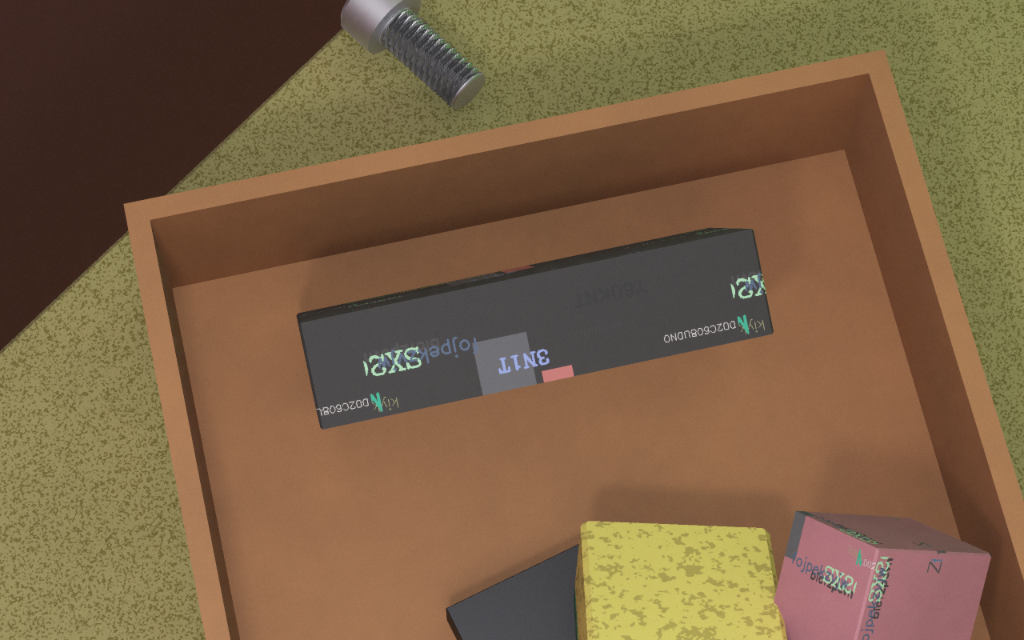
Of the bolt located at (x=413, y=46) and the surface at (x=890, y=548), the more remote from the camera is the bolt located at (x=413, y=46).
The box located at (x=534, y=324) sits 0.920 m from the camera.
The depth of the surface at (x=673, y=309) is 0.925 m.
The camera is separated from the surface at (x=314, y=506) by 0.991 m.
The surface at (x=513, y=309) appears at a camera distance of 0.919 m.
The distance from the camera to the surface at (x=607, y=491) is 0.994 m.
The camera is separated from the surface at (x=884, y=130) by 0.973 m.
